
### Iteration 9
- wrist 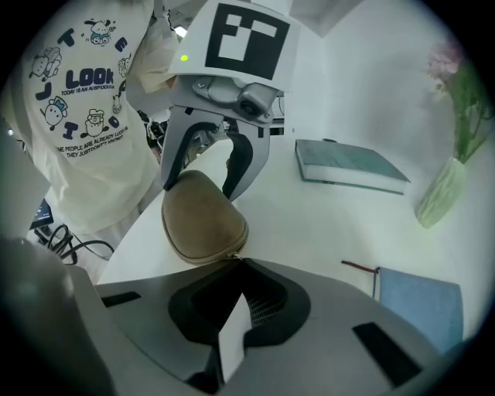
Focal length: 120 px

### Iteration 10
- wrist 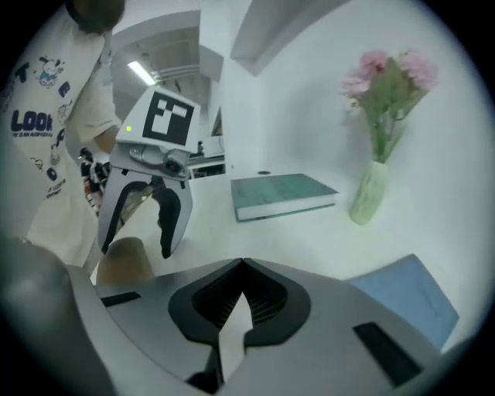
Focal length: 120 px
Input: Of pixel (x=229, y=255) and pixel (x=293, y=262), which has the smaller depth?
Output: pixel (x=293, y=262)
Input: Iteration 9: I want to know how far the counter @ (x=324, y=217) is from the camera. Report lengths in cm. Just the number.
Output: 13.4
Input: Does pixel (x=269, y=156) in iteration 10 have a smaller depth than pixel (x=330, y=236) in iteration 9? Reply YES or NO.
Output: NO
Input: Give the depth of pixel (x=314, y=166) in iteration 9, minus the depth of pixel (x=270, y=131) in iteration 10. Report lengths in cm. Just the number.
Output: -36.0
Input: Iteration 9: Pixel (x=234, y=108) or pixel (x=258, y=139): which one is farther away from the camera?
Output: pixel (x=258, y=139)
